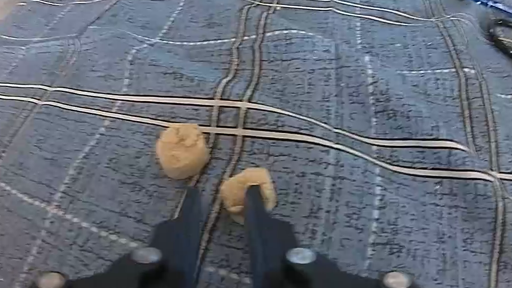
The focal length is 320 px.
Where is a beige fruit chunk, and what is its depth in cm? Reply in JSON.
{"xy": [183, 152], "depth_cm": 14.7}
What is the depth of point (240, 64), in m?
0.197
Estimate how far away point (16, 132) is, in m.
0.193
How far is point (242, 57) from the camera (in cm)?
20.0
